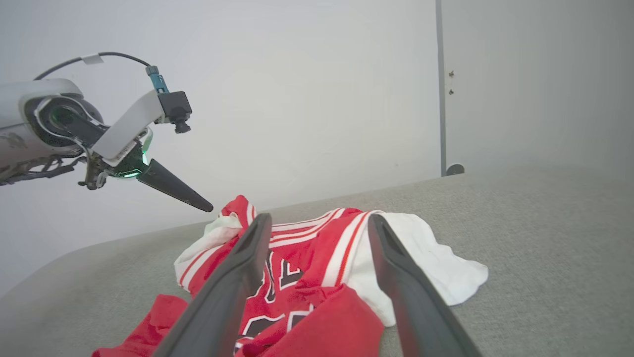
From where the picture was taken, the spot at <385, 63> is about 508 mm away.
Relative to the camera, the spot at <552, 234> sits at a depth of 233 mm.
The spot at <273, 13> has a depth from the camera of 478 mm.
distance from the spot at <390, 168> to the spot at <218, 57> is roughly 458 mm
